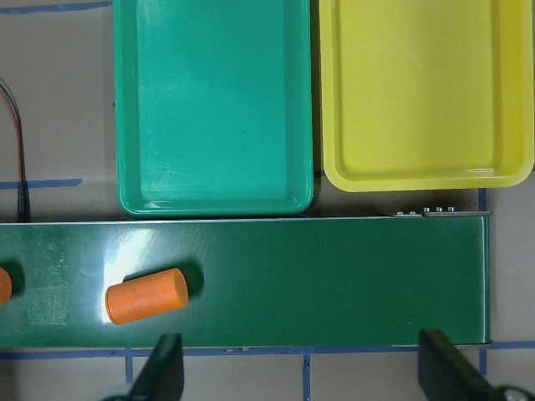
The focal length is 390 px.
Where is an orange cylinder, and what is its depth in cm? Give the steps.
Location: (149, 296)
Opposite edges: (106, 307), (186, 286)
Span in pixels = sqrt((186 - 106)^2 + (307 - 286)^2) = 83 px
Physical span ≈ 9.3 cm
Distance = focal length * physical span / span in pixels = 390 * 9.3 / 83 = 43.7 cm
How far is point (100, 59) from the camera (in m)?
0.52
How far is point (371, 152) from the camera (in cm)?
51.6
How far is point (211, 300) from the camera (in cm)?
46.1
